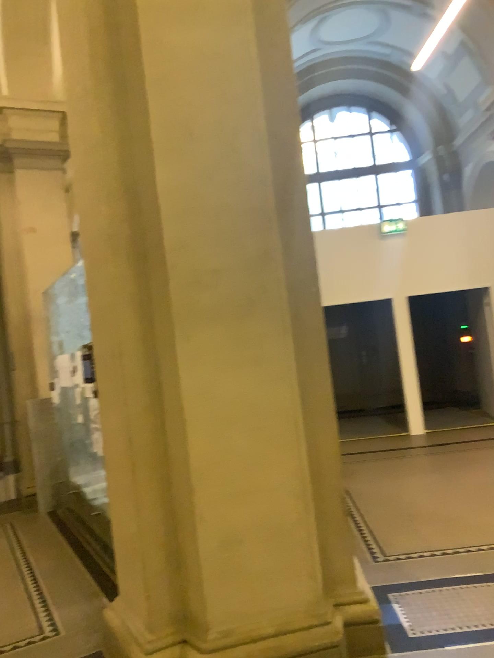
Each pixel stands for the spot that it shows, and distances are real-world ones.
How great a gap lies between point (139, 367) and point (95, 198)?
0.87m

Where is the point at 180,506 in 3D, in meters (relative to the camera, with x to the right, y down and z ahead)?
(-0.31, 0.86, 2.56)

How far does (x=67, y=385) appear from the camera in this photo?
468 centimetres

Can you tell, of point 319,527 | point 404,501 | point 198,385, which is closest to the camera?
point 198,385

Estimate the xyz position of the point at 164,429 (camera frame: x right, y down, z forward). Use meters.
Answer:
(-0.39, 0.52, 2.64)

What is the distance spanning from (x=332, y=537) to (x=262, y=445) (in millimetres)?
641

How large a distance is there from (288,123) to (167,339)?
1.33 m

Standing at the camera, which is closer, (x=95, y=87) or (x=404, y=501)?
(x=95, y=87)

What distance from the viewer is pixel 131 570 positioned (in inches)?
103

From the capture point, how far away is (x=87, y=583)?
3.89 m

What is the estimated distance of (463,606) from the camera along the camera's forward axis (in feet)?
9.89

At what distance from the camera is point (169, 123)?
2611 mm

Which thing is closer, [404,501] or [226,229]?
[226,229]

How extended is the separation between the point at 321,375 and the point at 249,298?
0.61 m

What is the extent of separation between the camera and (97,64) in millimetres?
2703

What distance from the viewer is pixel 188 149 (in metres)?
2.62

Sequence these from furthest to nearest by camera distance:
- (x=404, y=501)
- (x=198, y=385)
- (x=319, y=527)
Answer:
(x=404, y=501) > (x=319, y=527) > (x=198, y=385)

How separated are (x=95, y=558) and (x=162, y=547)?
6.37ft

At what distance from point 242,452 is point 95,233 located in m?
1.29

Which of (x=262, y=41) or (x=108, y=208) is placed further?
(x=262, y=41)

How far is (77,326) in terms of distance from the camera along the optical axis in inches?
168

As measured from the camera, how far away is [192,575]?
2.53 metres

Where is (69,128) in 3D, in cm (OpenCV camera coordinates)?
(-98, -107, 305)
